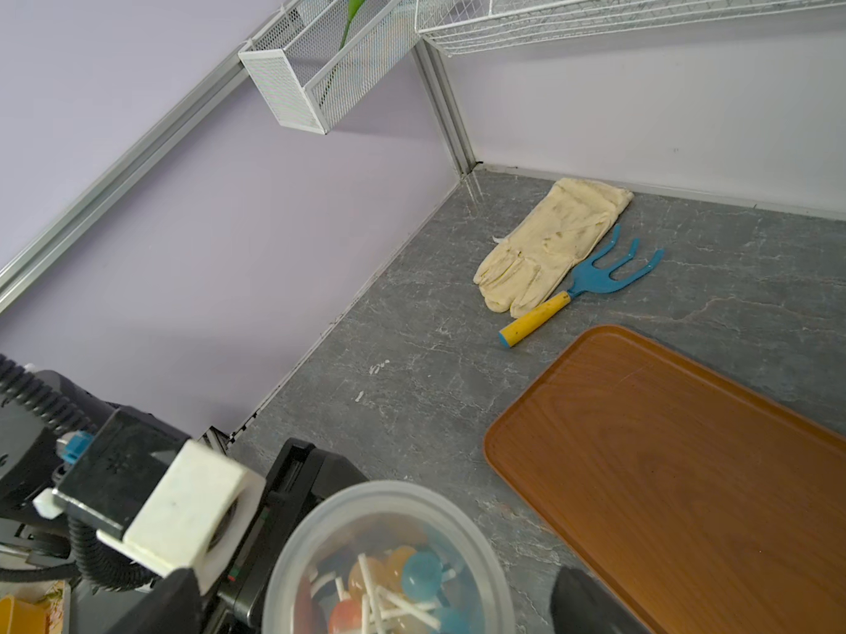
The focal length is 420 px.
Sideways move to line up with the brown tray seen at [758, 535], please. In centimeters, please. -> 31.8 to the right
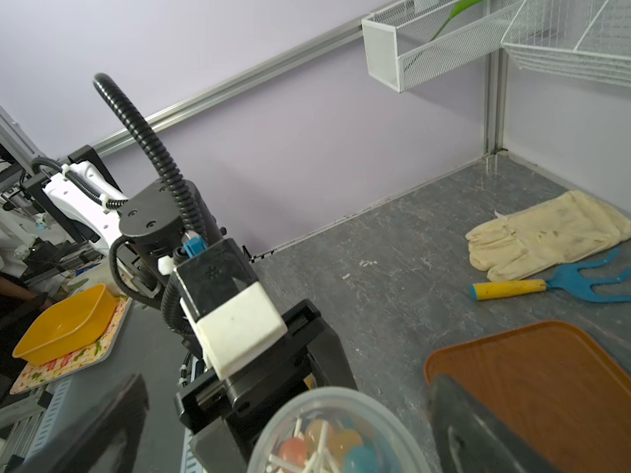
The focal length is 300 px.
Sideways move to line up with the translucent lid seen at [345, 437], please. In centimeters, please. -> 2.1 to the right
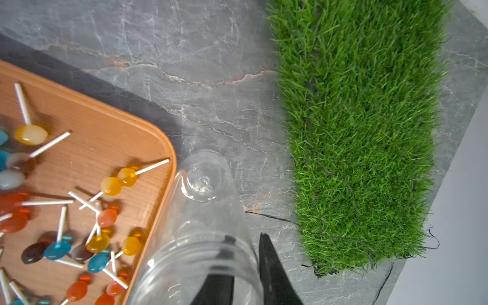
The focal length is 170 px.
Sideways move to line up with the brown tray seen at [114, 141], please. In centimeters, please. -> 11.4 to the left
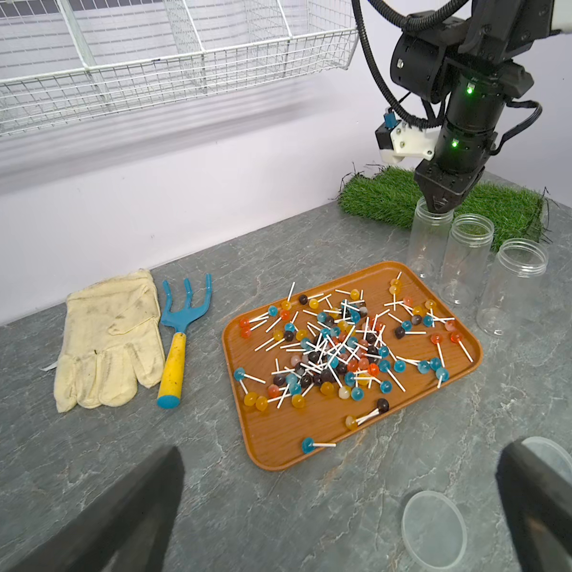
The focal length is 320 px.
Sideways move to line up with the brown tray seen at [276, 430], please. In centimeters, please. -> 6.3 to the left
